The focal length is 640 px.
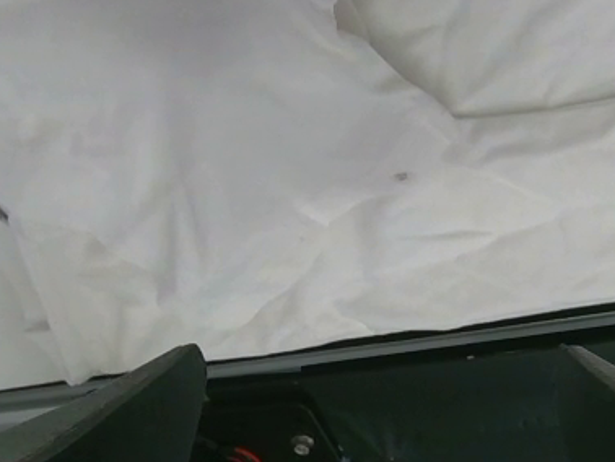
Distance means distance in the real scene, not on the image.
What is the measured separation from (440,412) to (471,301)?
0.324ft

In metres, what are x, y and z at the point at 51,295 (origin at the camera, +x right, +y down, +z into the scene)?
(-0.132, 0.034, 0.345)

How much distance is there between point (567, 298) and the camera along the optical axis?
0.29 metres

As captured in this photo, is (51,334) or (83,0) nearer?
(83,0)

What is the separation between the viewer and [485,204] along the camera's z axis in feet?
0.89

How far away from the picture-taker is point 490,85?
24.5 cm

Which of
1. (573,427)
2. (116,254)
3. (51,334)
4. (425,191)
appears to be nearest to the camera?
(573,427)

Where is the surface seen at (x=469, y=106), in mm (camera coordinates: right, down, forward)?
(64, -49, 252)

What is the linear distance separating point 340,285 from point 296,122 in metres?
0.10

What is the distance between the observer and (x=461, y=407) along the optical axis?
0.36 m

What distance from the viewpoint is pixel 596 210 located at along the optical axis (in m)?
0.26

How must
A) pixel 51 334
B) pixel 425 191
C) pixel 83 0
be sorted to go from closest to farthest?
pixel 83 0, pixel 425 191, pixel 51 334

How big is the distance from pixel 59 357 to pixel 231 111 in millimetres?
214

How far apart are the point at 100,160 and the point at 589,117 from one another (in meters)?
0.20

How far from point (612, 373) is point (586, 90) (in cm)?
15.6

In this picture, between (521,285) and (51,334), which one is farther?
(51,334)

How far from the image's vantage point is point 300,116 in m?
0.24

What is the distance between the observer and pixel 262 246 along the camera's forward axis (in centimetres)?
30.5

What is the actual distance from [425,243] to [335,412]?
0.489 feet

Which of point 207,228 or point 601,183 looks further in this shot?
point 207,228

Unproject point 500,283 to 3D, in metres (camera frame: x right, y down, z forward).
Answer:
(0.092, 0.025, 0.295)

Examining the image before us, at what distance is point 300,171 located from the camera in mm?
267

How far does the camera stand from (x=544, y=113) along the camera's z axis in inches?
9.59
